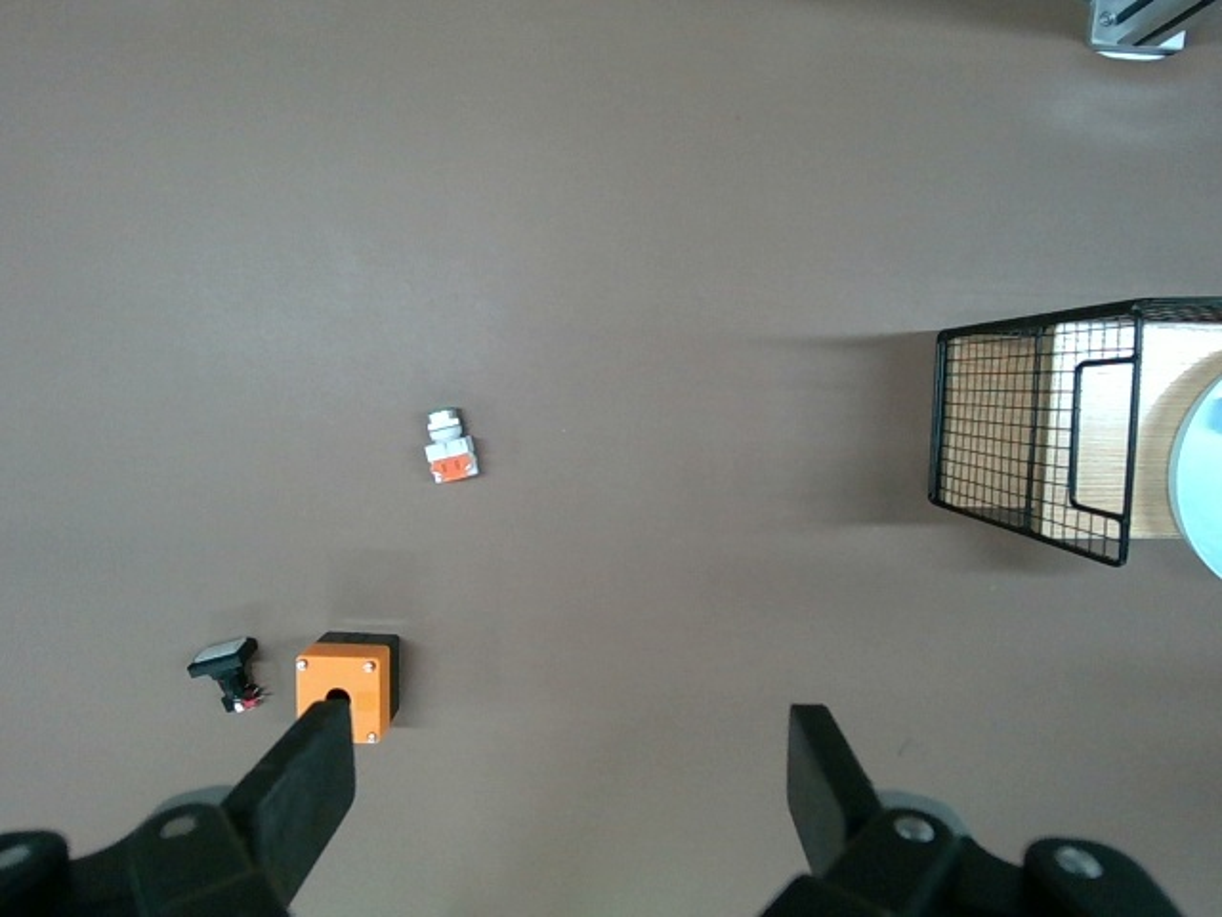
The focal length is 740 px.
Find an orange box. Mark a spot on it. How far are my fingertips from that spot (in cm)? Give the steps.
Where the fingertips would meet: pixel (570, 746), depth ≈ 16.4 cm
Orange box: pixel (354, 667), depth ≈ 62.9 cm
Ahead = object depth - fingertip depth = 62.9 - 16.4 = 46.5 cm
Right of the fingertips ≈ -21.4 cm
Down from the fingertips ≈ 10.9 cm
Total distance = √(ahead² + right² + down²) = √(46.5² + (-21.4)² + 10.9²) = 52.3 cm
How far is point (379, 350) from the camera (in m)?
0.659
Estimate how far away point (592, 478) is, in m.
0.675
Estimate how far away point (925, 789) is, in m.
0.713
